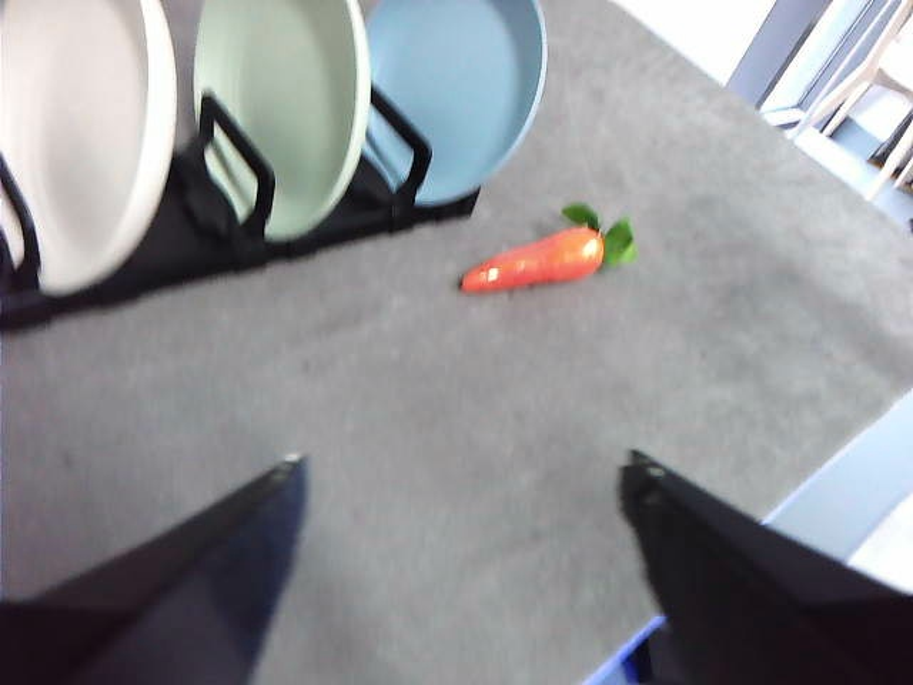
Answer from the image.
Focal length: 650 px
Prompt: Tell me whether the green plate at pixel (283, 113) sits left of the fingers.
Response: Yes

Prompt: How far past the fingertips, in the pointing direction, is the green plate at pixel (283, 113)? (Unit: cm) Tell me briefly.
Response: About 41.6 centimetres along the axis.

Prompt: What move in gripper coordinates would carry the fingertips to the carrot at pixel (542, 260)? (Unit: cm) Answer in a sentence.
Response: The gripper should go 6.3 centimetres to the right, 5.6 centimetres down and 43.5 centimetres forward.

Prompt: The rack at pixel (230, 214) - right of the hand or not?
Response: No

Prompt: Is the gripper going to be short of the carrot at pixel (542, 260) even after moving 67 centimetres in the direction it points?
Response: No

